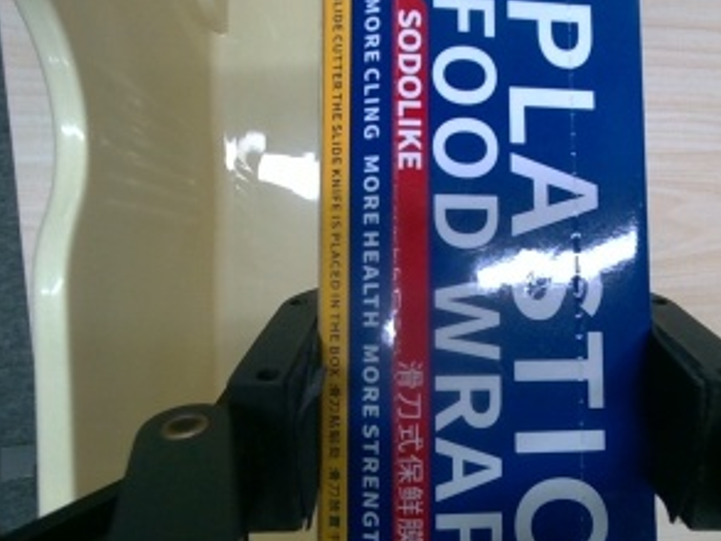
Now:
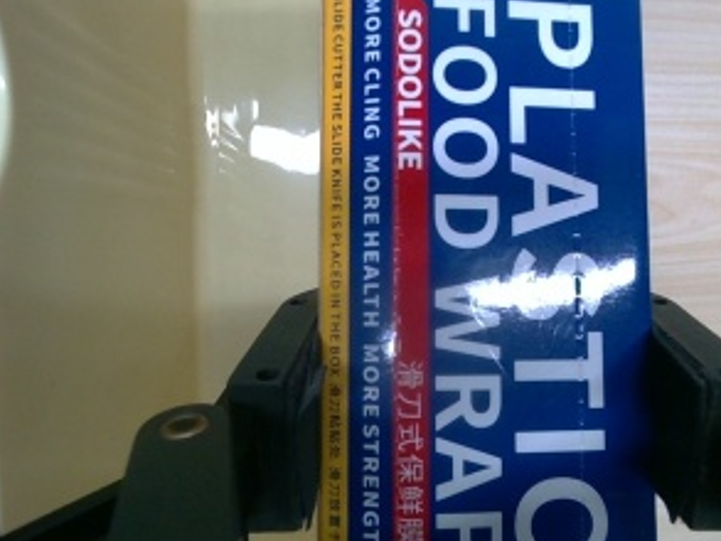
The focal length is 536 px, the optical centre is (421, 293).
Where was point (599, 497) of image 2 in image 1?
moved
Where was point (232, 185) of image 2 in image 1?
[247, 213]
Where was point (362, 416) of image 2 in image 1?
moved
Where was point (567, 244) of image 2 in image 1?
moved
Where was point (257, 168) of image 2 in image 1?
[266, 195]
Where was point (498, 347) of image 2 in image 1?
moved
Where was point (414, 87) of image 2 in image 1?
moved
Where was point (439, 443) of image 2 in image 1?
moved
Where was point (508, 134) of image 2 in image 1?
moved
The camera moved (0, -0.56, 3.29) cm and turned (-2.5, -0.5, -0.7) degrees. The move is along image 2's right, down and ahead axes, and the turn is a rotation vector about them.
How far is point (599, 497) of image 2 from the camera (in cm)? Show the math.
Match in image 1: it moved, so can't triangulate
Estimated depth ≈ 8.4 cm
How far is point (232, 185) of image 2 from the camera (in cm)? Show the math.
Match in image 1: (247, 213)
Lens distortion: small
Without the rotation = (247, 213) rotated by (2.5, 0.5, 0.7) degrees = (252, 187)
Disparity in x = 252 − 232 = 20 px
Pixels from centre = 252 − 421 = -169 px
Depth = (focal length × move right − pixels from centre × move ahead) ÷ disparity = (536 × 0 − (-169) × 3.29) ÷ 20 = (0 − (-556.01)) ÷ 20 = 556.01 ÷ 20 = 27.8 cm
